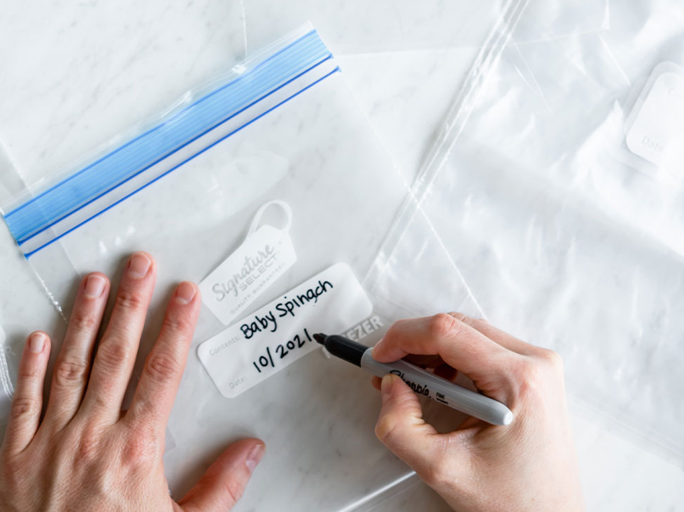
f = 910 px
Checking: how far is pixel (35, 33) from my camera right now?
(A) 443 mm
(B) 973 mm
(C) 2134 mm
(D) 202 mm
A

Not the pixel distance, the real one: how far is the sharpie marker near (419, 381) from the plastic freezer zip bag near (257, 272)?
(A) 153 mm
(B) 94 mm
B

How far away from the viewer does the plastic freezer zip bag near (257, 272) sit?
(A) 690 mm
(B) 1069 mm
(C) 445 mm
C

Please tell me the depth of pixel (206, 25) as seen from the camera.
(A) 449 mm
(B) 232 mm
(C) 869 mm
A

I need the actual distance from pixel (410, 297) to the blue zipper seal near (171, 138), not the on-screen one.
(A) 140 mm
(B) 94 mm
A

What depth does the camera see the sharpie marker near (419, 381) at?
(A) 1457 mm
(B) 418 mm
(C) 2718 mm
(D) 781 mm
B

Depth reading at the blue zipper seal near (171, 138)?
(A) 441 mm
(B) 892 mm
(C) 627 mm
A

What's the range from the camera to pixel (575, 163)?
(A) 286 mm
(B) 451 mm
B

